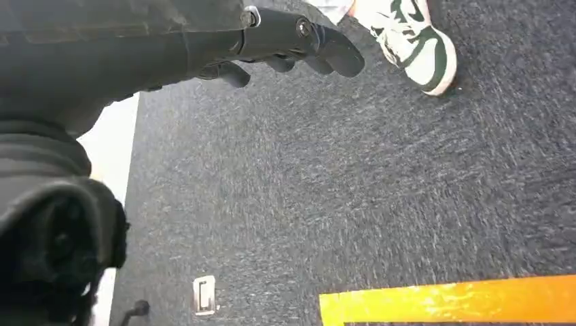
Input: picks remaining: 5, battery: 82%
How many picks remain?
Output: 5 picks
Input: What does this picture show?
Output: A black robotic hand is held over a dark grey carpet, with a person's white and green shoe and some orange-yellow tape in view.
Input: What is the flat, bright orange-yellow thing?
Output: A strip of tape
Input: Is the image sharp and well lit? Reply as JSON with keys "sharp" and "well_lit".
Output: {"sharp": false, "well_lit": true}
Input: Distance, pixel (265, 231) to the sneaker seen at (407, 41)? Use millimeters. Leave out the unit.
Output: 597
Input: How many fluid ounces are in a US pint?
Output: There are 16 US fluid ounces in a US pint.
